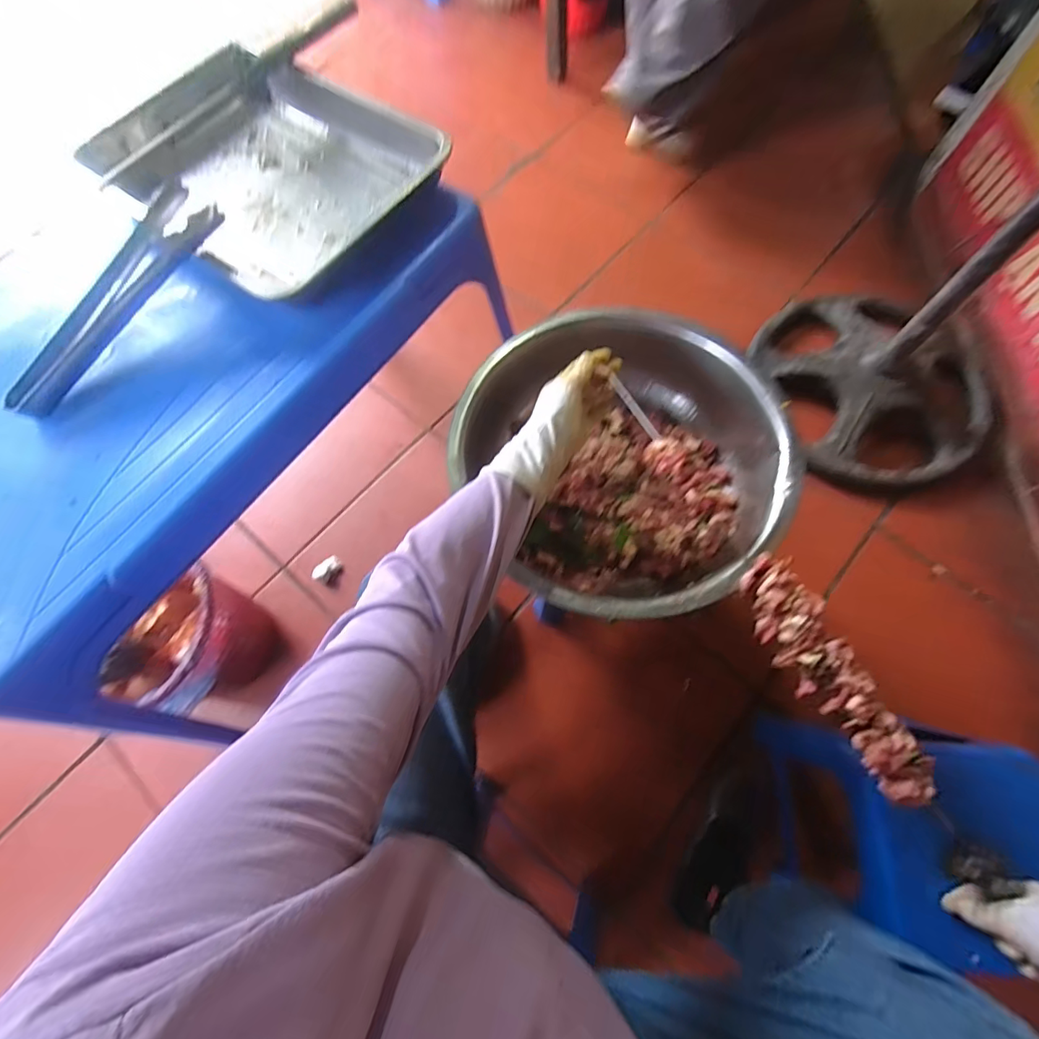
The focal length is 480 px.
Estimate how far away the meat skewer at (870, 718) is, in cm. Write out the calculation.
Opposite edges: (752, 565), (994, 901)
Physical span ≈ 41.2 cm
Span in the image = √((994 - 752)² + (901 - 565)²) = 414 px
Distance = focal length · physical span / span in the image = 480 · 41.2 / 414 = 47.8 cm
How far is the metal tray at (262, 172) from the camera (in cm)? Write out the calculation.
Opposite edges: (77, 160), (448, 139)
Physical span ≈ 43.9 cm
Span in the image = √((448 - 77)² + (160 - 139)²) = 372 px
Distance = focal length · physical span / span in the image = 480 · 43.9 / 372 = 56.6 cm
